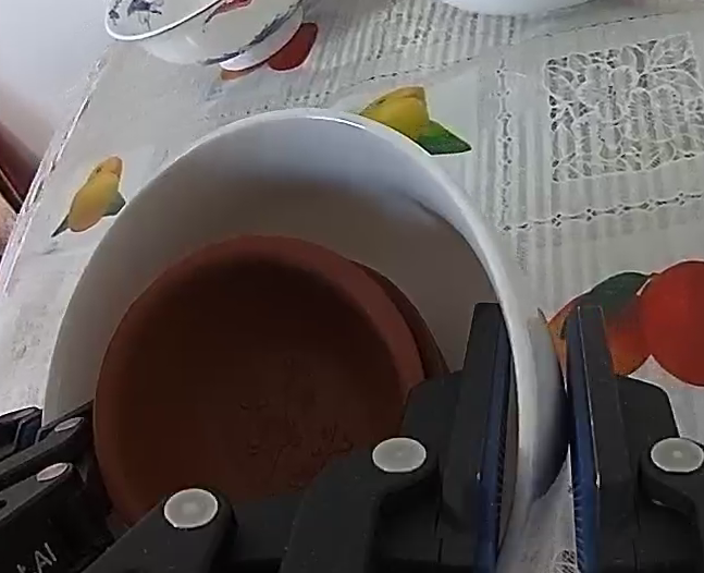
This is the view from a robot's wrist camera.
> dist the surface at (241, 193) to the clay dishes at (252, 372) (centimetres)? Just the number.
4.2
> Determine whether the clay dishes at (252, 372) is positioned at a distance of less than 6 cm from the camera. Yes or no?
No
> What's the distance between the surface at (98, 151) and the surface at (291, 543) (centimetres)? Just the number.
50.1
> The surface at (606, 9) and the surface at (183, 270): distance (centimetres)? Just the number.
30.5
